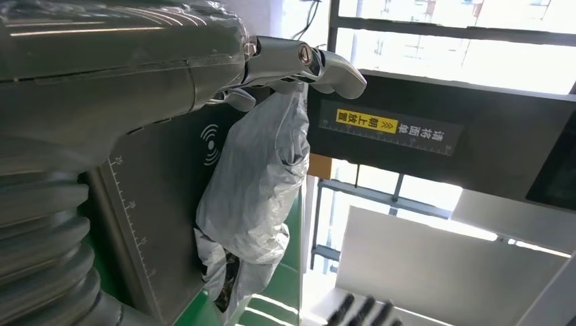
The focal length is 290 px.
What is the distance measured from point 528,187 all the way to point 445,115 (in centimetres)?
15.3

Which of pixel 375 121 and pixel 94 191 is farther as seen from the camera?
pixel 375 121

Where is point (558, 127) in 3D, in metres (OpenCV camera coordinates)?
(0.338, -0.042, 0.363)

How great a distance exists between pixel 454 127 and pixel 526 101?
85 mm

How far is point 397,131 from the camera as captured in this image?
43.9 centimetres

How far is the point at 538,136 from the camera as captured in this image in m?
0.375

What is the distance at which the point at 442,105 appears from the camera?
40.1cm

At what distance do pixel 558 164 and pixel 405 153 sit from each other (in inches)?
7.40

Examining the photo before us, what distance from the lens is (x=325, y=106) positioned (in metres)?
0.465

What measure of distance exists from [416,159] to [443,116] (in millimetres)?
75

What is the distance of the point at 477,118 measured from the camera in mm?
391

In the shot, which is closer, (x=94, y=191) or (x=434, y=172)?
(x=94, y=191)

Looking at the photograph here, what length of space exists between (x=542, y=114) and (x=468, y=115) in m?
0.080

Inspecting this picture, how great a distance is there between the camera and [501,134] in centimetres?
38.9

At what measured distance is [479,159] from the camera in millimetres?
413

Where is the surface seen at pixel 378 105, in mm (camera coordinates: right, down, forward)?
(132, -81, 432)

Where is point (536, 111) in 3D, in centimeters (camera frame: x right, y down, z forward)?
(31.1, -6.2, 36.4)

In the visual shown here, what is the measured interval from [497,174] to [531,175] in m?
0.039

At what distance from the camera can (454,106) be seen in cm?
39.6

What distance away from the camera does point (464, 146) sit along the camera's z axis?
0.412m

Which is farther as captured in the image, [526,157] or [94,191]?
[526,157]
